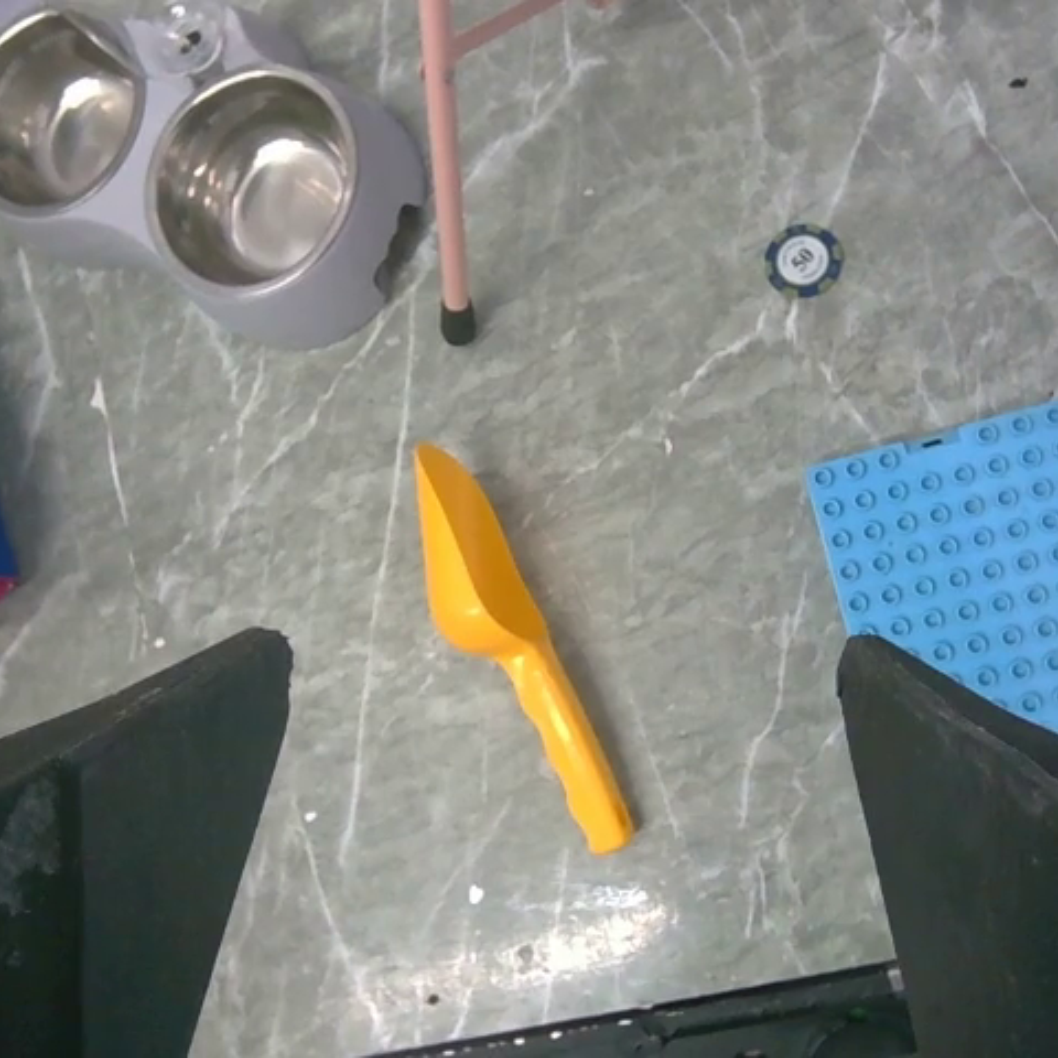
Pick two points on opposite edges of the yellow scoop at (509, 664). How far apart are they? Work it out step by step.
Actual size ≈ 21.9 cm
Endpoints: (414, 459), (596, 851)
Apparent size = √((596 − 414)² + (851 − 459)²) = 432 px
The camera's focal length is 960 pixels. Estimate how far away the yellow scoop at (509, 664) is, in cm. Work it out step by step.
Depth = focal length × actual size / apparent size = 960 × 21.9 / 432 = 48.7 cm
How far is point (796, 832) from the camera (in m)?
0.484
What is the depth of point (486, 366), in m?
0.546
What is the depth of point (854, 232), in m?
0.505
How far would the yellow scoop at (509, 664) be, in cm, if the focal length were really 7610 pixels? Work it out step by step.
Depth = focal length × actual size / apparent size = 7610 × 21.9 / 432 = 385.8 cm
